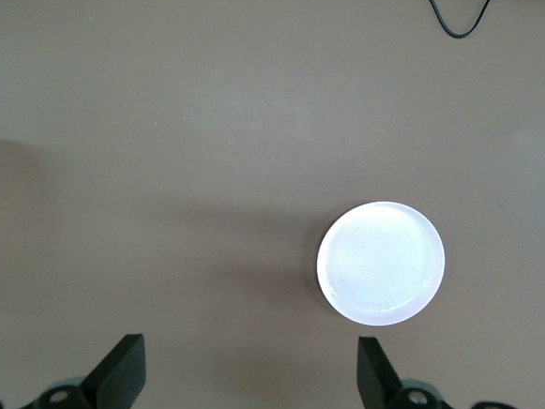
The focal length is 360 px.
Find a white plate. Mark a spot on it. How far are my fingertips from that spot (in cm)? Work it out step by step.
Where the fingertips would meet: at (255, 345), depth ~ 16.4 cm
White plate: at (382, 258), depth ~ 53.6 cm
Ahead = object depth - fingertip depth = 53.6 - 16.4 = 37.2 cm
Right of the fingertips ~ 16.3 cm
Down from the fingertips ~ 0.7 cm
Distance = sqrt(ahead**2 + right**2 + down**2) = sqrt(37.2**2 + 16.3**2 + 0.7**2) = 40.6 cm
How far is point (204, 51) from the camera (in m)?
0.500
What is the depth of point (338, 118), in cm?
51.4
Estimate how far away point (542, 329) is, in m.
0.560
